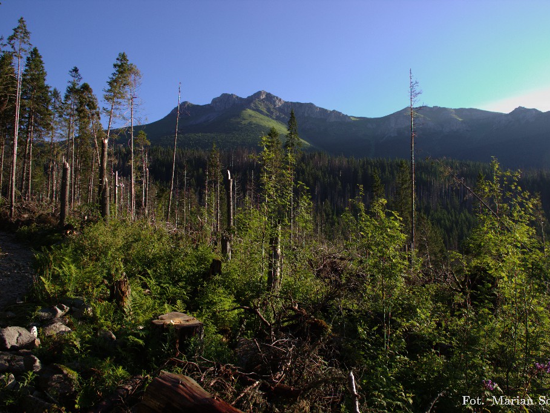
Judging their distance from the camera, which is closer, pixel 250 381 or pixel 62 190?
pixel 250 381

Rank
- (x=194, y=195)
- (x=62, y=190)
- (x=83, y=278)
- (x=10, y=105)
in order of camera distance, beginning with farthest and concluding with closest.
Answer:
(x=194, y=195) > (x=10, y=105) > (x=62, y=190) > (x=83, y=278)

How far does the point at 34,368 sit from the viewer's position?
4.47 metres

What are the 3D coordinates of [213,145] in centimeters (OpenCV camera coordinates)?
(-772, -773, 3990)

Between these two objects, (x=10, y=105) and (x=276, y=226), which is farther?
(x=10, y=105)

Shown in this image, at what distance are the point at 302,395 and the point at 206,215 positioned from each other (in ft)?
35.6

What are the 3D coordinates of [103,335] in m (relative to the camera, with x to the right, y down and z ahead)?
(-2.83, 2.13, 5.26)

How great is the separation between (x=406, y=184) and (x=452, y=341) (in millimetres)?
37486

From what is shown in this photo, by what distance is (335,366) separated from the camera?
5.34 metres

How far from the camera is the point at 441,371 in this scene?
489cm

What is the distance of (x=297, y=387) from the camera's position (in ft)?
13.3

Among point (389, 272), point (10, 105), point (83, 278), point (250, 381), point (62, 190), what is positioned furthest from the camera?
point (10, 105)

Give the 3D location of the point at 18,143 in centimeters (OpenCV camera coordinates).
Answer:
(-2480, -612, 3113)

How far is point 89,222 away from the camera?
12.6 m

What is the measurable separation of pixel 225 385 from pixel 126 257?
21.8 feet

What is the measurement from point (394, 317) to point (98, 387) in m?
5.32

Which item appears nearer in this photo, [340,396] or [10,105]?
[340,396]

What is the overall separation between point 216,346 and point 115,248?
5.41m

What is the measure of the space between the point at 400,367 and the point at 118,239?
8275 mm

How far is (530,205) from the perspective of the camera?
6109 mm

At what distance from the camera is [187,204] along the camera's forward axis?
5821 cm

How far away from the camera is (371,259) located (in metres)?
6.19

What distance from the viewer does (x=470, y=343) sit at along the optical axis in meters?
5.24
